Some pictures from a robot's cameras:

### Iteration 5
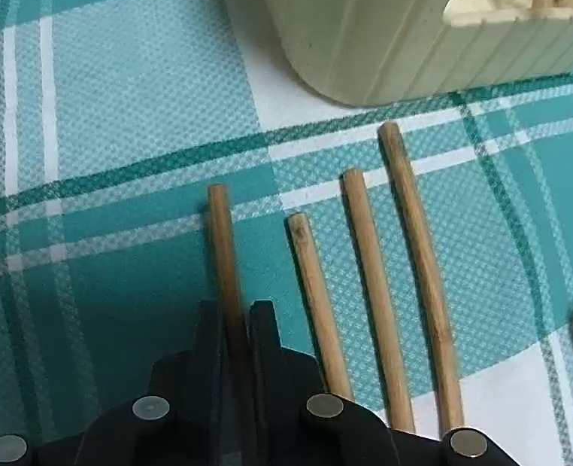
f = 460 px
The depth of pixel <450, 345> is 13.9 centimetres.
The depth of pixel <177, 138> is 15.2 centimetres.
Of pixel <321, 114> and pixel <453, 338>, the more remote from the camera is pixel <321, 114>.
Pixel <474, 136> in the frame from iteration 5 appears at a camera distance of 16.4 centimetres.

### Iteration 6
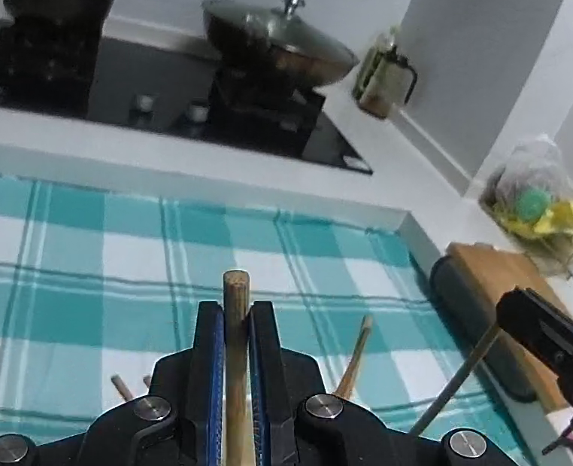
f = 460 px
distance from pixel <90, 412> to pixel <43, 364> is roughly 6.3 centimetres
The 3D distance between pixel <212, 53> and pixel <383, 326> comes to 76.9 centimetres.
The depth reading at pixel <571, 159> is 89.2 centimetres.
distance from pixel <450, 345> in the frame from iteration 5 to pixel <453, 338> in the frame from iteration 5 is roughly 0.3 centimetres
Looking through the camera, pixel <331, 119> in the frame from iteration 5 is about 16.1 centimetres away.

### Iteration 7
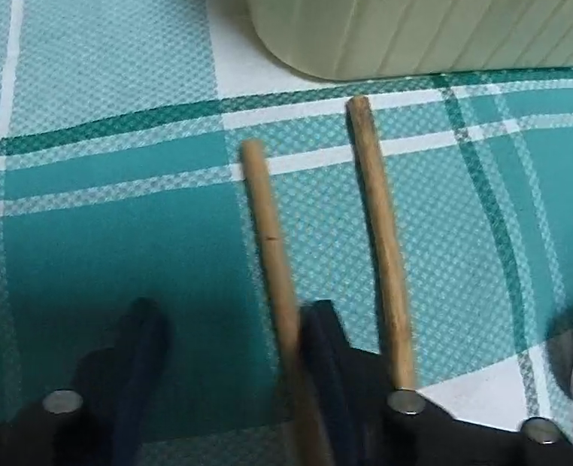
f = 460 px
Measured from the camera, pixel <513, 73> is 15.9 centimetres away.
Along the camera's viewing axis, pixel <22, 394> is 11.0 centimetres out.
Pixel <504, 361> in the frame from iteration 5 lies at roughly 14.3 centimetres from the camera.

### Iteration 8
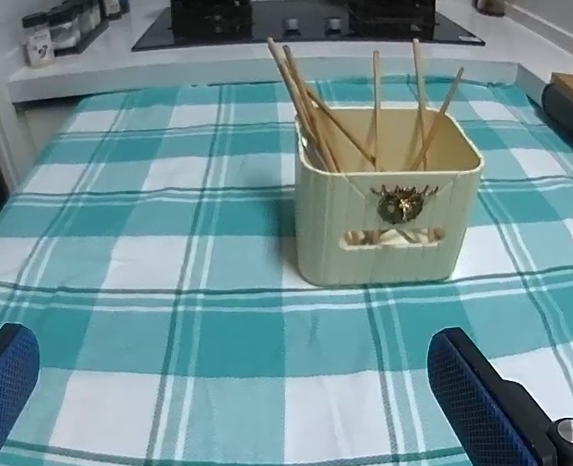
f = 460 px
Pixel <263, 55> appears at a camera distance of 80.5 centimetres.
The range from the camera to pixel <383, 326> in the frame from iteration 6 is 60.7 centimetres.
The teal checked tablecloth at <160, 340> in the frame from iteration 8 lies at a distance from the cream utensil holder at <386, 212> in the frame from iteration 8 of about 21.9 centimetres.
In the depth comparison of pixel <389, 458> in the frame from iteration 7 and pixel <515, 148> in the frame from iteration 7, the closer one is pixel <389, 458> in the frame from iteration 7.
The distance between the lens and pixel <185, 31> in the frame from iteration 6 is 103.4 centimetres.
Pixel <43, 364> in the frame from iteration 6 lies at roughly 36.8 centimetres from the camera.
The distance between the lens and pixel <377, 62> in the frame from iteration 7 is 13.9 centimetres.
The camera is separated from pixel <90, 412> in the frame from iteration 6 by 35.4 centimetres.
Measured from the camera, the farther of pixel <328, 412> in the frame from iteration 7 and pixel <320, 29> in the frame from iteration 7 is pixel <320, 29> in the frame from iteration 7.
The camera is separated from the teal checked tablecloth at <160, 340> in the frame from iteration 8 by 38.2 centimetres.
